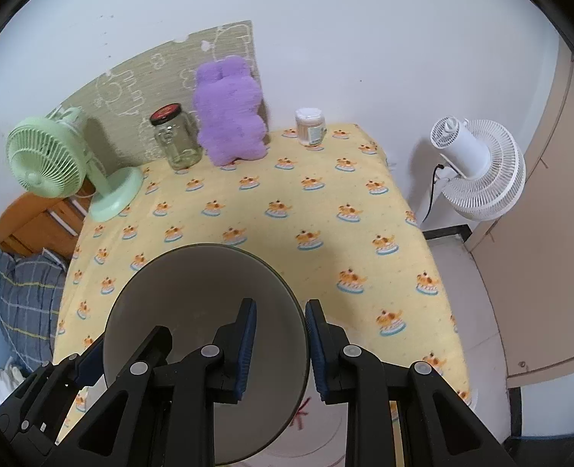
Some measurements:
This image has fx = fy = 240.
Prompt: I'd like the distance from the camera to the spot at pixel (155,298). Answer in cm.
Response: Somewhere near 13.4 centimeters.

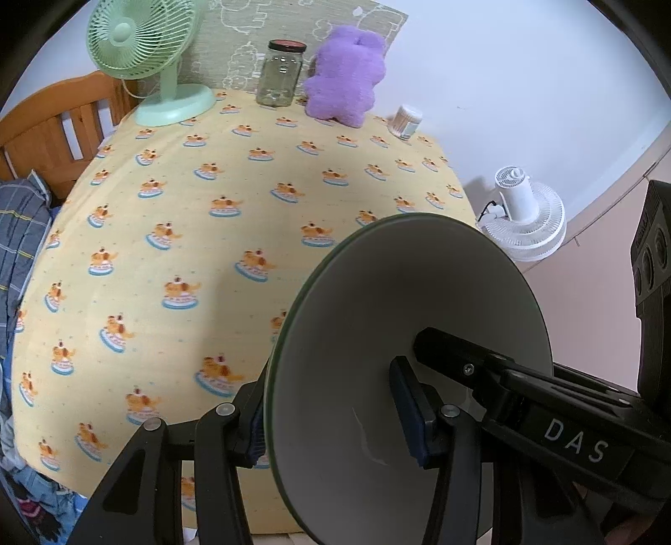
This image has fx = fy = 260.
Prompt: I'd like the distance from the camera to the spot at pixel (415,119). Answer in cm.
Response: Somewhere near 44.0 centimeters.

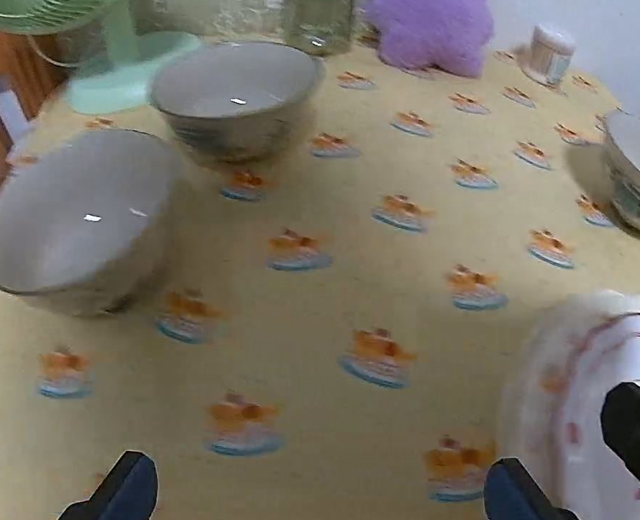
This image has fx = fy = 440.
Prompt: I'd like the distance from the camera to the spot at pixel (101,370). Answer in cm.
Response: Somewhere near 22.9 centimeters.

